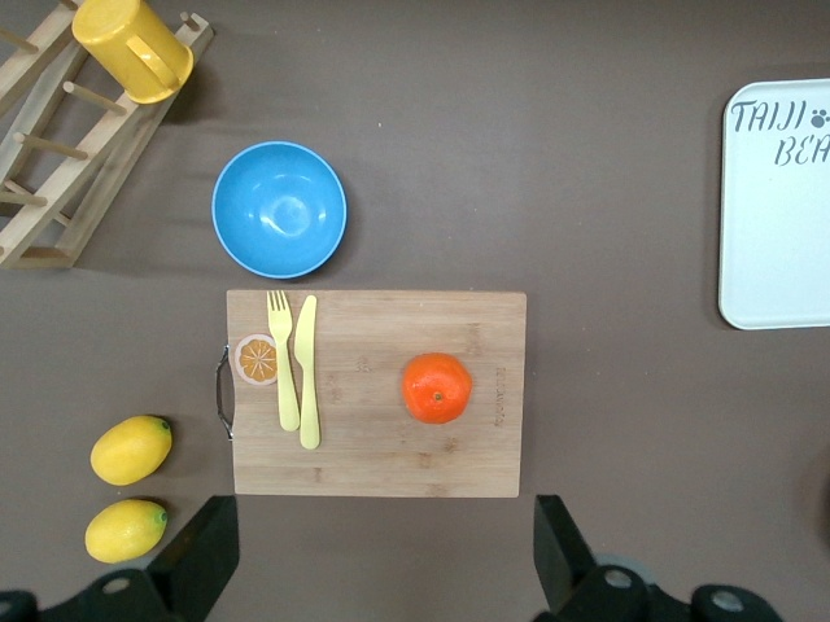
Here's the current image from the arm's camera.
**Jaw opening for the orange located at (x=436, y=388)?
(A) 0.115 metres
(B) 0.189 metres
(C) 0.043 metres
(D) 0.070 metres**
D

**is the blue bowl thinner than 0.058 metres across
(A) Yes
(B) No**
B

**Tell me the distance between the camera and the wooden cutting board.
(A) 0.571 metres
(B) 1.441 metres
(C) 0.907 metres**
A

